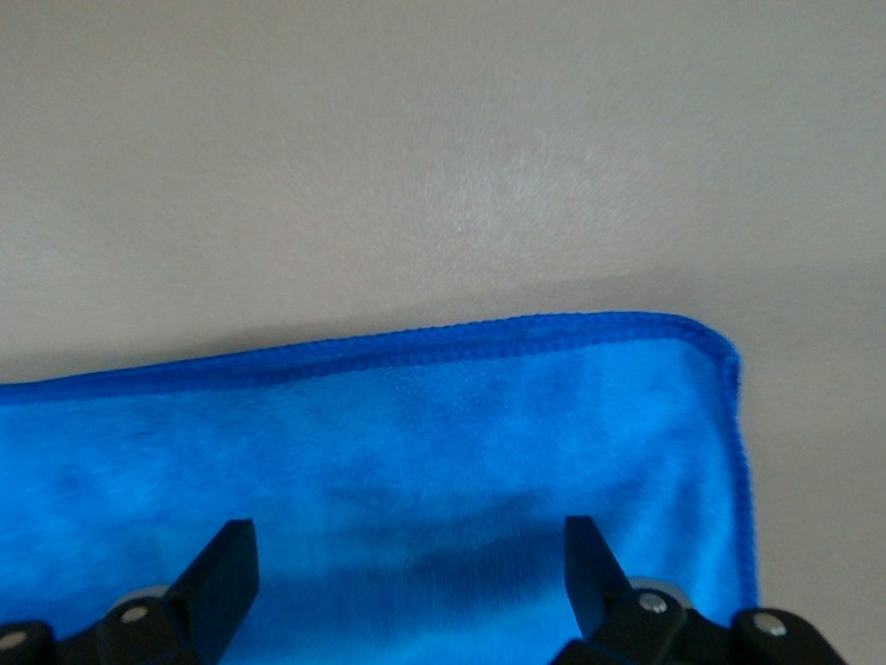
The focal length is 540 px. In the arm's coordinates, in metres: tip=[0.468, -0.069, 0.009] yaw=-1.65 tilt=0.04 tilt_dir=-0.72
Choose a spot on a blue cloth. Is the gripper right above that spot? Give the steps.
Blue cloth: at (417, 471)
Where the gripper would land: (411, 528)
Offset right in the image: about 0.003 m
Offset up in the image: about 0.018 m
Image right, in the arm's axes = (cos(yaw), sin(yaw)) = (cos(-1.65), sin(-1.65)) = (-0.079, -0.997)
Image up, in the arm's axes = (-sin(yaw), cos(yaw)) = (0.997, -0.079)
Move = offset right * image right + offset up * image up = 0.003 * (-0.079, -0.997) + 0.018 * (0.997, -0.079) = (0.018, -0.004) m
Goal = tip + move = (0.468, -0.069) + (0.018, -0.004) = (0.486, -0.073) m
Length of the move = sqrt(0.018^2 + (-0.004)^2) = 0.018 m
Lined up (within 0.02 m)? 0.018 < 0.02, so yes
